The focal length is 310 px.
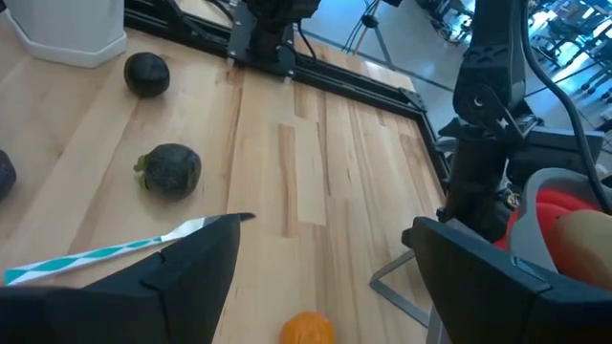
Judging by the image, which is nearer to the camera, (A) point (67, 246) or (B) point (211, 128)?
(A) point (67, 246)

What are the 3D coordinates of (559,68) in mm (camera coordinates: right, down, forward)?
(3696, -1527, 4433)

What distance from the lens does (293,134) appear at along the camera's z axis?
1.652 feet

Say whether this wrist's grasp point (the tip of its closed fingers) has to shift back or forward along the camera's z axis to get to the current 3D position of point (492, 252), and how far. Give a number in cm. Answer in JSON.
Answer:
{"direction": "back", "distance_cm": 3.3}

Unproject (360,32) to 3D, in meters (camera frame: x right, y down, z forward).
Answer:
(0.215, -0.538, 1.179)

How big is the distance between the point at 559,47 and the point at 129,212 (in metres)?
5.827

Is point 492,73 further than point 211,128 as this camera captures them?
No

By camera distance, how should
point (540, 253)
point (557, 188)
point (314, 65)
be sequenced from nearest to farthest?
1. point (540, 253)
2. point (557, 188)
3. point (314, 65)

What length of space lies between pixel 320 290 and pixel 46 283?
262mm

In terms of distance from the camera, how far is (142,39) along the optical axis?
49.6 cm

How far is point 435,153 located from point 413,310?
0.336m

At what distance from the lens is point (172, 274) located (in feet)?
0.208

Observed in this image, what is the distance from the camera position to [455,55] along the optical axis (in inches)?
153.85

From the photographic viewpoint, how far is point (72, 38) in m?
0.386

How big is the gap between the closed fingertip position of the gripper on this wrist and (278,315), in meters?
0.254

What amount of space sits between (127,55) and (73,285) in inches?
13.40

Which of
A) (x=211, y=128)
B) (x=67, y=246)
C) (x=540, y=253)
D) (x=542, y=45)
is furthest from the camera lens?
(x=542, y=45)

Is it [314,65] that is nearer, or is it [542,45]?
[314,65]

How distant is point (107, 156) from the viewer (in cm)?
35.5

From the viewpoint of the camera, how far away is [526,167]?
30.9 centimetres

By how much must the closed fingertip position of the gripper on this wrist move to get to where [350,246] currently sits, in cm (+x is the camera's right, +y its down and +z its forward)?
(5.2, 7.7, 30.5)

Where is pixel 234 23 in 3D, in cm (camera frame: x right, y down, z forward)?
(-13.0, -28.4, 58.3)

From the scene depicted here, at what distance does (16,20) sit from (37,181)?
0.727ft

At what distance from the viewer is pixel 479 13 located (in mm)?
310

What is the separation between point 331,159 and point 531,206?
331 millimetres

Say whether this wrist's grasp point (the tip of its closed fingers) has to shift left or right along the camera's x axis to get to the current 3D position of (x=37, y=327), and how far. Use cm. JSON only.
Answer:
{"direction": "left", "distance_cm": 4.0}

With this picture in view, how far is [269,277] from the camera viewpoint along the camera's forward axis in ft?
1.131
